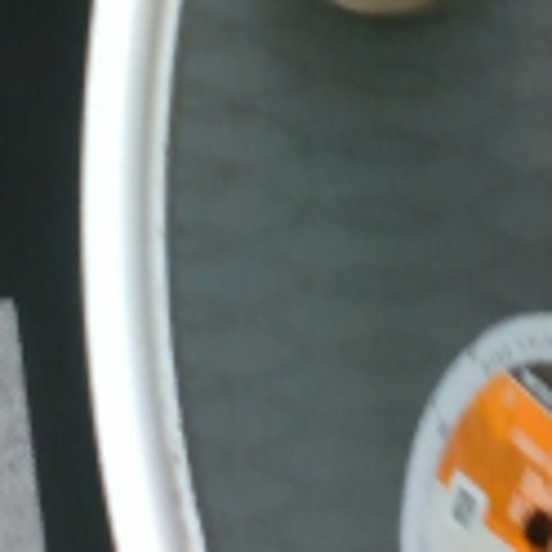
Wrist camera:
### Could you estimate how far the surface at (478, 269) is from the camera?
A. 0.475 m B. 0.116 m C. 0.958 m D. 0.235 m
D. 0.235 m

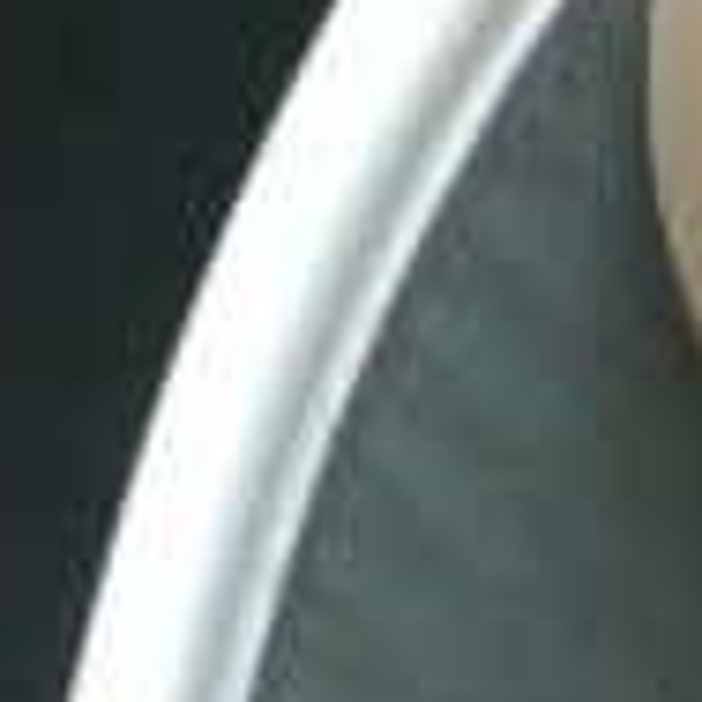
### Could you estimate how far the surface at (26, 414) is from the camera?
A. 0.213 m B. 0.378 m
B. 0.378 m

